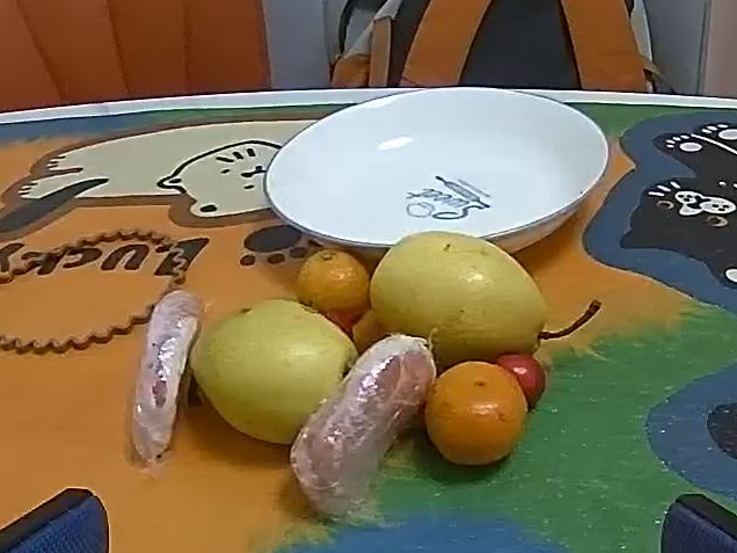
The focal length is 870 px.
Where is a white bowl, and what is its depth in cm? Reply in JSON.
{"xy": [501, 165], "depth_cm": 56.0}
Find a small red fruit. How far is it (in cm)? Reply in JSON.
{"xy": [526, 369], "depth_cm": 37.7}
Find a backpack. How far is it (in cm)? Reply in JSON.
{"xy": [513, 14], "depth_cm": 89.9}
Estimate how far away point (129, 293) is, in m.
0.51
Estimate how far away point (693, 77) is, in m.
0.89
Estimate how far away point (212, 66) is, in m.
1.25
